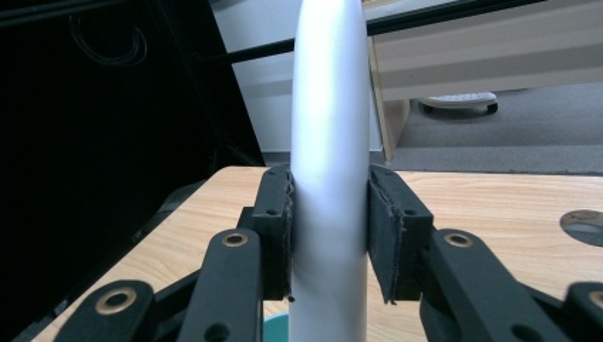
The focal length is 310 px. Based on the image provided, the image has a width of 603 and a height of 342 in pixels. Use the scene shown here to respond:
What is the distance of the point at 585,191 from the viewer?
0.33 meters

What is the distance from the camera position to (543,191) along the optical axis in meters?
0.34

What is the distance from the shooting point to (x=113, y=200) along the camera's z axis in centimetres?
101.4

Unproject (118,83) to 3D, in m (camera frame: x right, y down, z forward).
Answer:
(-0.598, -0.291, 1.010)

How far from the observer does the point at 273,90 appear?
1.48m

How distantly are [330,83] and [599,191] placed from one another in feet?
1.28

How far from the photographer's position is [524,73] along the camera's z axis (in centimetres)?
109.4

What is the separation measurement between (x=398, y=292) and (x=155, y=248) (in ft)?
1.47

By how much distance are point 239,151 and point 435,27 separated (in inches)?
37.51

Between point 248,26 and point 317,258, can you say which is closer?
point 317,258

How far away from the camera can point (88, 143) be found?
0.94 meters

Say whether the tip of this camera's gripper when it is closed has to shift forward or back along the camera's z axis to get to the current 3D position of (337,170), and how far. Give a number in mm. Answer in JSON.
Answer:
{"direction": "back", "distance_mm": 22}

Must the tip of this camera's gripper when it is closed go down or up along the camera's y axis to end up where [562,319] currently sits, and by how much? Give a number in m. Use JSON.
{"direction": "down", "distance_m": 0.020}

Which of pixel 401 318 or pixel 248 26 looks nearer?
pixel 401 318

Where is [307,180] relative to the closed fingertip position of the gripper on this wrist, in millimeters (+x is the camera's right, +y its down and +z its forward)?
(-7, -6, -21)

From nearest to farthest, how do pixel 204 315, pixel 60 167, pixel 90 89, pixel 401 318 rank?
pixel 204 315 < pixel 401 318 < pixel 60 167 < pixel 90 89

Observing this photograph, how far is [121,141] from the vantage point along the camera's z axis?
40.59 inches

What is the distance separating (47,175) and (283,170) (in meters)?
1.02

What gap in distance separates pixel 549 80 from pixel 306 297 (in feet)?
4.49

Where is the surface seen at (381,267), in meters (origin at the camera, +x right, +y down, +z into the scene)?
(0.022, 0.026, 0.084)

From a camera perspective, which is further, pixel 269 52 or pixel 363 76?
pixel 269 52

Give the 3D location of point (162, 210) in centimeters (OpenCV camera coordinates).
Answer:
(-52.4, 14.6, 117.4)

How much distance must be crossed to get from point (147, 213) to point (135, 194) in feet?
0.28

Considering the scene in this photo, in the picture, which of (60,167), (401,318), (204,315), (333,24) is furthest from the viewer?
(60,167)

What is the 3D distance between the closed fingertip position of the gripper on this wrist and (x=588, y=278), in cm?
28.1

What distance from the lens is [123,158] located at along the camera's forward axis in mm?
1037

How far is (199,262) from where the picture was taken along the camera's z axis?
396 mm
